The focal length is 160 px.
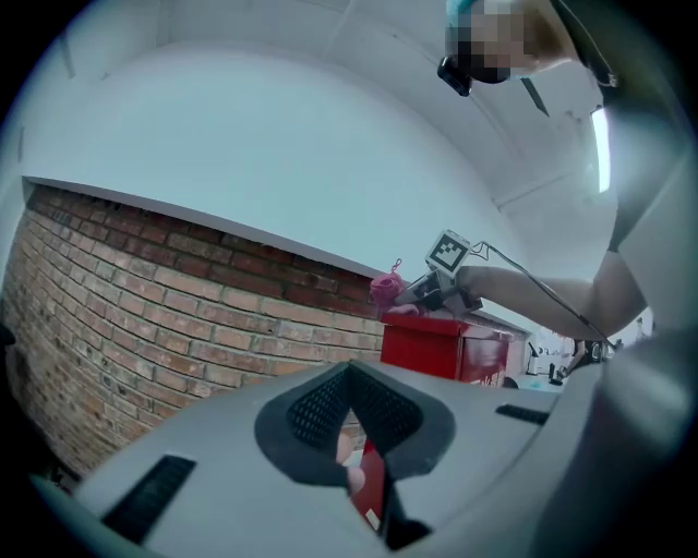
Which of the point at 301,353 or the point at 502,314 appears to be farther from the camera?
the point at 502,314

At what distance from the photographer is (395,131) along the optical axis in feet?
2.505

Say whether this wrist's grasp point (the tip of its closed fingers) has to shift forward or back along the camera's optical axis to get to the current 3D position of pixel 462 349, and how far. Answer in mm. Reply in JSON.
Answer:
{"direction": "forward", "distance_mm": 103}

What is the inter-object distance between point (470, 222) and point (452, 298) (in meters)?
1.019

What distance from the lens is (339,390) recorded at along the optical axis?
9.2 cm

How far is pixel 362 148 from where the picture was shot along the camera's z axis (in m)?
0.591

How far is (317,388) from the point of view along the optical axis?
0.248ft

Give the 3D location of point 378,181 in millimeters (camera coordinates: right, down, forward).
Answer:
(115, -389, 590)

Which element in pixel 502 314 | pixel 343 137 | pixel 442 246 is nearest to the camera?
pixel 442 246

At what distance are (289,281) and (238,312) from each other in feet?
0.587

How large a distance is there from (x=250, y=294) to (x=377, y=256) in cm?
40.7

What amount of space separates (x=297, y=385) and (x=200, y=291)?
49.8cm

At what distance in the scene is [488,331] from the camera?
9.72 inches

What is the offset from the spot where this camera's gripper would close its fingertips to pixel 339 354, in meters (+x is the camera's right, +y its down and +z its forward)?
(-0.043, 0.205, 0.422)

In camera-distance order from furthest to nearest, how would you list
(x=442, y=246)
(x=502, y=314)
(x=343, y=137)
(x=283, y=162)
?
1. (x=502, y=314)
2. (x=343, y=137)
3. (x=283, y=162)
4. (x=442, y=246)

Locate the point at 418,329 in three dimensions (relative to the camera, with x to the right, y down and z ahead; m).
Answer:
(0.119, 0.088, 0.269)

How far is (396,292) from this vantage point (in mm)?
350

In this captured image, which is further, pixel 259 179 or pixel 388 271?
pixel 388 271

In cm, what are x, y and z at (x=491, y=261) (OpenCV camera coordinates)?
(108.3, -14.2, 103.1)

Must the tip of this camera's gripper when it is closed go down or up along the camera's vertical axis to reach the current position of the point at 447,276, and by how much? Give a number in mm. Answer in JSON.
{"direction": "up", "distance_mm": 59}

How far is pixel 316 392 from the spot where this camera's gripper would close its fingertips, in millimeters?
44

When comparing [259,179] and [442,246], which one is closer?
[442,246]

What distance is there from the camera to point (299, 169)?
442 mm

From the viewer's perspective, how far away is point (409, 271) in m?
0.571

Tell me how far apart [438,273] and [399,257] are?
0.282 meters

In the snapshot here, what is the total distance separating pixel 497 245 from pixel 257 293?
1866 millimetres

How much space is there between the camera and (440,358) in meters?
0.227
